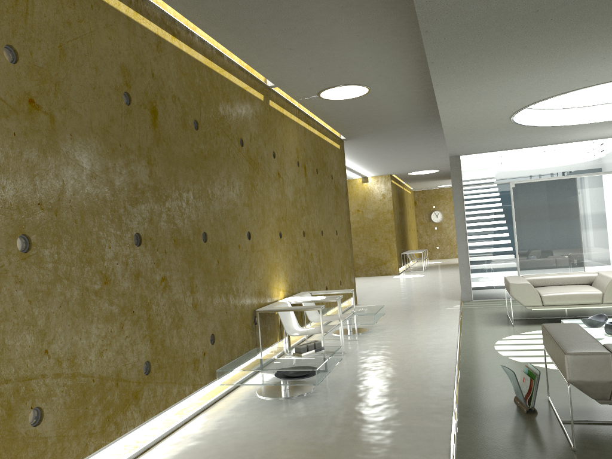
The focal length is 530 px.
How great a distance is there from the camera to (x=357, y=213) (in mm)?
17642

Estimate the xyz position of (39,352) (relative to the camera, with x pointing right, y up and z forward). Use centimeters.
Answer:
(-141, -65, 280)

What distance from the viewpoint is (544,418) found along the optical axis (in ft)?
12.0

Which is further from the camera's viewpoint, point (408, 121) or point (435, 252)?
point (435, 252)

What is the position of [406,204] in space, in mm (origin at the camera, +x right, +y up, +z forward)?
(4094, 1008, 21544)

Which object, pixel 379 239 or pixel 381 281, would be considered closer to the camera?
pixel 381 281

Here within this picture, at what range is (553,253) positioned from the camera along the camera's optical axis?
30.7 ft

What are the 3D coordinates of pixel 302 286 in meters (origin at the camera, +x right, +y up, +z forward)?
(-0.05, -0.79, 7.29)

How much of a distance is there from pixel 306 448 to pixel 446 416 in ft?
3.55

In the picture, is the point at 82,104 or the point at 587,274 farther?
the point at 587,274

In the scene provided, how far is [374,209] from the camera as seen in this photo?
57.4 ft

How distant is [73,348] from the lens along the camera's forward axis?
9.97 feet

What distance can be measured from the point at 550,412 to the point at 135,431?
2879 mm

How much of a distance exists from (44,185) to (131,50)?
140 cm

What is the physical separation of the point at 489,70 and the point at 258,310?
3.21 meters

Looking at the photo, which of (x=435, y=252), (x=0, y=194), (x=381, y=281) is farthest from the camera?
(x=435, y=252)

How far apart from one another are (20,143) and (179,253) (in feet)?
5.45

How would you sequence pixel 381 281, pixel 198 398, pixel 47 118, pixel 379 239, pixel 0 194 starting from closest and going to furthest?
pixel 0 194 < pixel 47 118 < pixel 198 398 < pixel 381 281 < pixel 379 239

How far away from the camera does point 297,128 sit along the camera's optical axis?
7674 millimetres

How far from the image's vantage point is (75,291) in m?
3.10

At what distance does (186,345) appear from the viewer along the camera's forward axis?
4225 mm

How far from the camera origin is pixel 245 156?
18.8 ft

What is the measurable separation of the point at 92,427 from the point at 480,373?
337 centimetres
